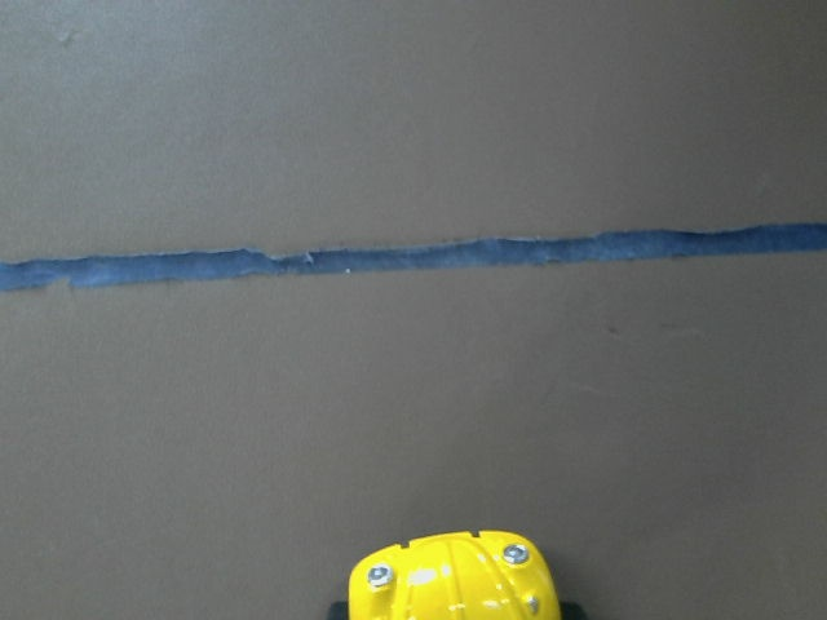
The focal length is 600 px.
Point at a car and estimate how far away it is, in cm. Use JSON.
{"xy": [469, 575], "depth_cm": 13.0}
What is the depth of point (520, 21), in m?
0.210
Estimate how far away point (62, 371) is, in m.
0.166
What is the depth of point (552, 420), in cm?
17.5
